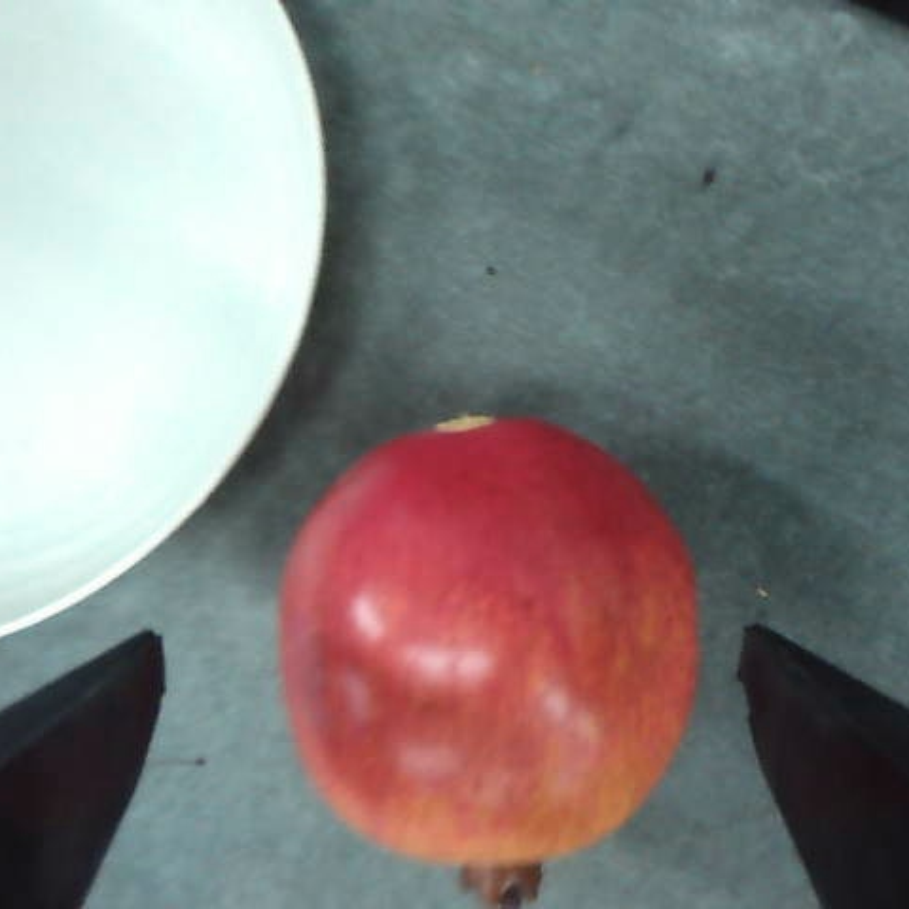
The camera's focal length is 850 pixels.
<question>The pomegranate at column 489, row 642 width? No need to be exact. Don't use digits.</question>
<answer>seven centimetres</answer>
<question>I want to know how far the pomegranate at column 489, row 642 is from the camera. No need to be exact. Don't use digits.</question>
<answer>thirteen centimetres</answer>
